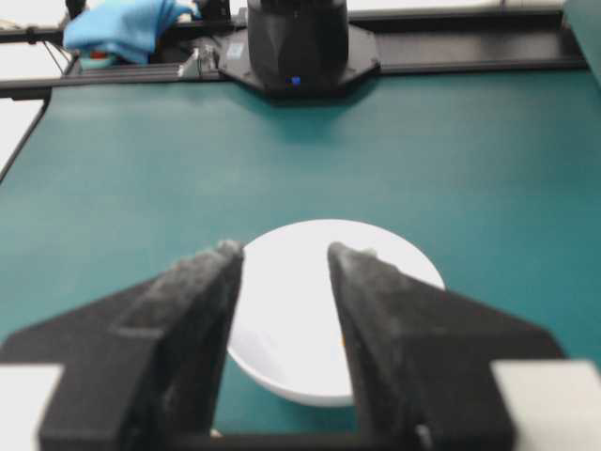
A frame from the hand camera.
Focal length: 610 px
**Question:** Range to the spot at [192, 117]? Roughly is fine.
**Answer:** 72 centimetres.

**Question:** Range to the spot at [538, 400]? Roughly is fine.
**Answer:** 8 centimetres.

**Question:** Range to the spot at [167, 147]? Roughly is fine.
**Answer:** 67 centimetres.

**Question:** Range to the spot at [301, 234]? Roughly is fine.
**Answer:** 45 centimetres.

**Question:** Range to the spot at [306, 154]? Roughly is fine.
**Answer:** 65 centimetres.

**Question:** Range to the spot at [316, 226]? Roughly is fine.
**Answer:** 46 centimetres.

